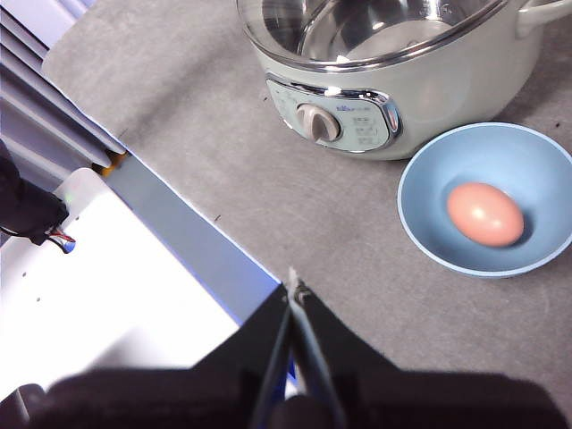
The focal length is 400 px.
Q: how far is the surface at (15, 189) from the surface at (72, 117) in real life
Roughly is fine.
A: 48 in.
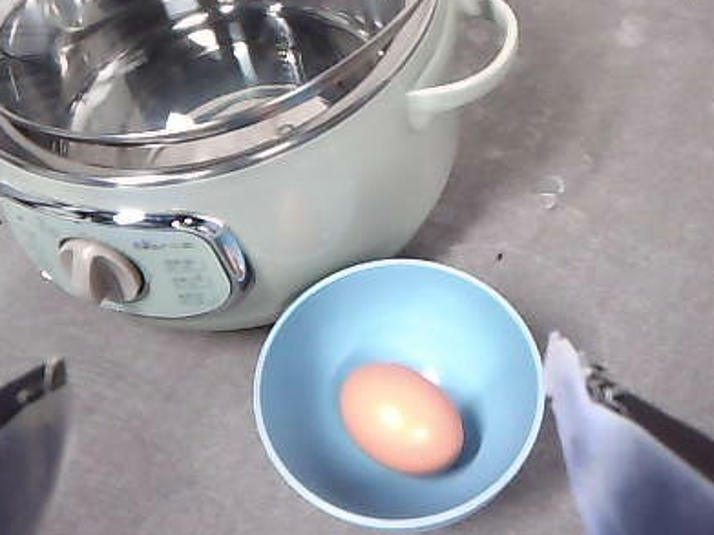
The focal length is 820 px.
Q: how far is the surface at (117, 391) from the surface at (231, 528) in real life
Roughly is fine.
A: 4 in.
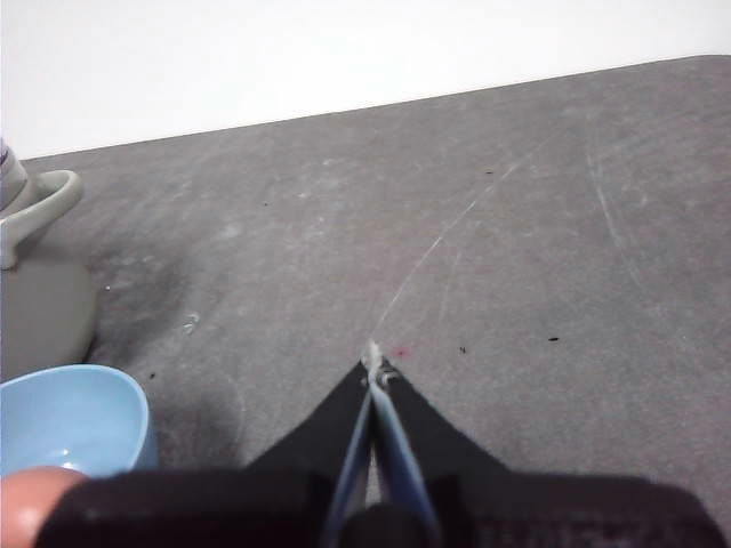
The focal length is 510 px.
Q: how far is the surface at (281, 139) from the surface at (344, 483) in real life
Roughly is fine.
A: 26 in.
